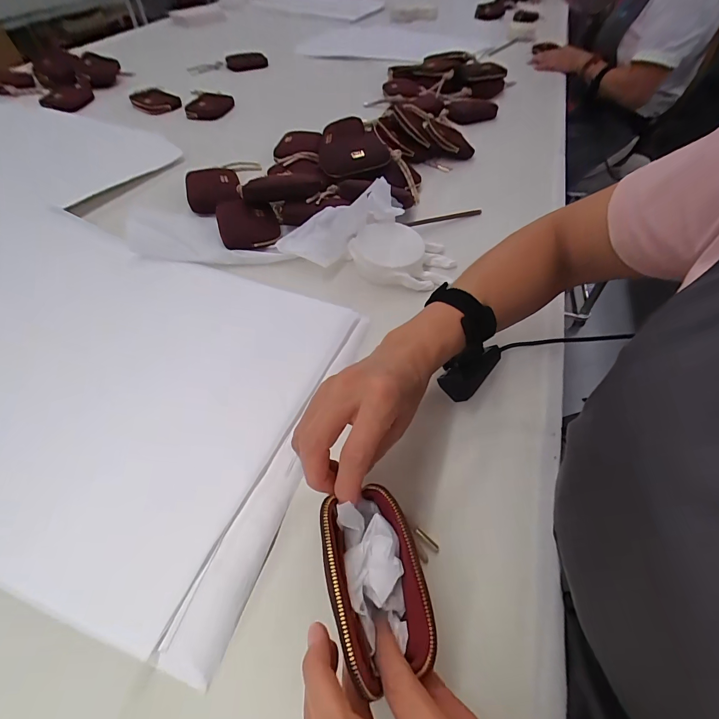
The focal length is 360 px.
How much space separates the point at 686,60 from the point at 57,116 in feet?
4.88

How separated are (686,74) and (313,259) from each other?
3.793 ft

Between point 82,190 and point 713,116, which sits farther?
point 713,116

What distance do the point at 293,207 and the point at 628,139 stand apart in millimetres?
1162

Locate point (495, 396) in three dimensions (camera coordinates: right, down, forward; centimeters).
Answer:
(14.0, 3.8, 37.3)

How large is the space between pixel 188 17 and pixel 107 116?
143.8cm

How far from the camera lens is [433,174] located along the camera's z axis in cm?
69.2

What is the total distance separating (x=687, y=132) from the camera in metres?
1.15

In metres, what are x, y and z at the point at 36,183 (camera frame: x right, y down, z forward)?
(-0.769, -0.419, 0.863)

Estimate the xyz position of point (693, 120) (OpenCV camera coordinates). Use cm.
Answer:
(104.8, -74.9, 113.7)

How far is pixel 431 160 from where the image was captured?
0.69 metres

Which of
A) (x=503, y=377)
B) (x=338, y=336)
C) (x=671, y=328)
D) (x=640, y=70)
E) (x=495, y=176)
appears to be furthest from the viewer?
(x=640, y=70)

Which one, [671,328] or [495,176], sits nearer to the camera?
[671,328]

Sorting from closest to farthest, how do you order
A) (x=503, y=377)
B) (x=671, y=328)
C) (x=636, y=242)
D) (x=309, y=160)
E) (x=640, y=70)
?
(x=671, y=328) < (x=636, y=242) < (x=503, y=377) < (x=309, y=160) < (x=640, y=70)

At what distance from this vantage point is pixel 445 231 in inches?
22.64

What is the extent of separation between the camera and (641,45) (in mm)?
914

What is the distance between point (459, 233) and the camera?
591mm

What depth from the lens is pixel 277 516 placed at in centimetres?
30.6

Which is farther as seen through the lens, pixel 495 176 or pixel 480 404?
pixel 495 176

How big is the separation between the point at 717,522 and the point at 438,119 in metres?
0.85

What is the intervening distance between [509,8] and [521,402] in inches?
70.01

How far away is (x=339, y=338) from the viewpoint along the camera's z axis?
1.561 feet

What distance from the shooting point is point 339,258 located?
49.9 cm
